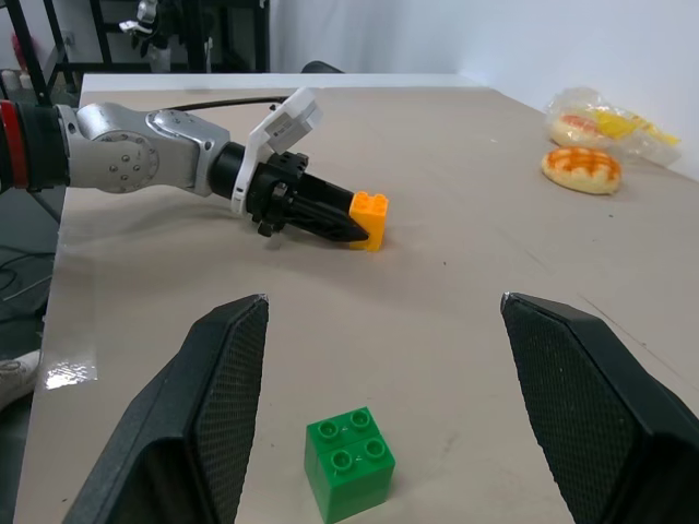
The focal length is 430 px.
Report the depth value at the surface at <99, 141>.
approx. 11.9 inches

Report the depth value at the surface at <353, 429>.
approx. 7.7 inches

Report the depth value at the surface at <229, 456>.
approx. 2.9 inches

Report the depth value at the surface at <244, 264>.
approx. 13.5 inches

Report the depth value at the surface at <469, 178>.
approx. 20.9 inches

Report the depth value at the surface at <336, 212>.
approx. 14.2 inches

